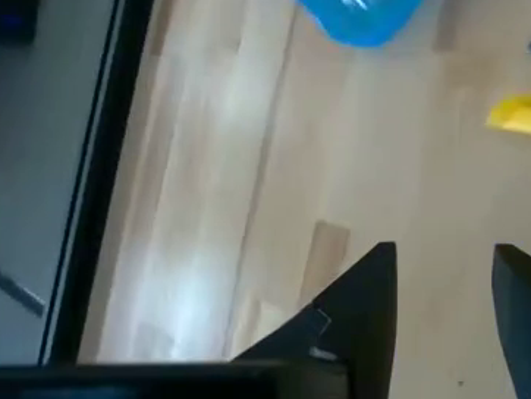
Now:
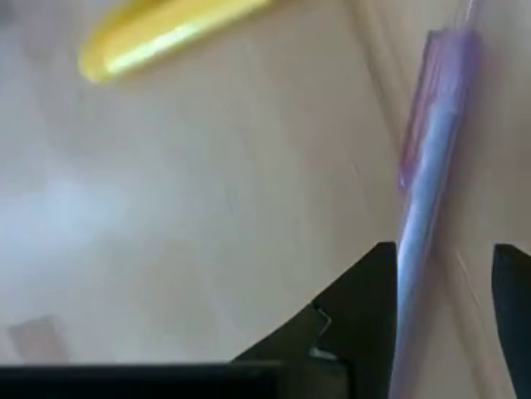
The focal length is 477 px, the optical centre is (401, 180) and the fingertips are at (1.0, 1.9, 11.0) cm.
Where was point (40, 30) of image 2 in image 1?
[463, 68]
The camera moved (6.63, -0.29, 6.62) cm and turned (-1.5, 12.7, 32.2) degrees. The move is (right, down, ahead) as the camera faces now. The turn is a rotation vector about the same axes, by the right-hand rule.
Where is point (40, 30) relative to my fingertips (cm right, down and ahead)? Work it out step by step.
In image 1: (463, 68)
Lens distortion: small
Without the rotation = (463, 68) rotated by (1.5, -12.7, -32.2) degrees = (288, 67)
Disparity in x = 288 - 40 = 248 px
Pixels from centre = 288 - 401 = -113 px
Depth = (focal length * move right - pixels from centre * move ahead) / disparity = (477 * 6.63 - (-113) * 6.62) / 248 = (3162.51 - (-748.06)) / 248 = 3910.57 / 248 = 15.8 cm
Right of the camera ~ -12.2 cm
Down from the camera ~ -5.1 cm
From the fingertips = (right, down, depth) - fingertips = (-12.2, -5.1, 15.8) - (1.0, 1.9, 11.0) = (-13.2, -7.0, 4.8) cm
Between the fingers? no
